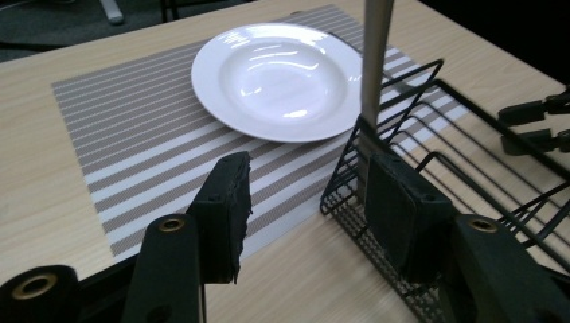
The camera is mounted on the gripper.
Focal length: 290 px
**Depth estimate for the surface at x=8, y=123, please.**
Approximately 30.2 cm

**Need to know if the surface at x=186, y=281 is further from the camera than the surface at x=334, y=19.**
No

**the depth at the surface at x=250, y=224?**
Approximately 26.4 cm

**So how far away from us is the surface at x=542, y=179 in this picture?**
Approximately 32.9 cm

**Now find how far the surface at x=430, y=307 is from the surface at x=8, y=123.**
Approximately 43.0 cm

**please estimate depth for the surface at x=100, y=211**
Approximately 25.6 cm

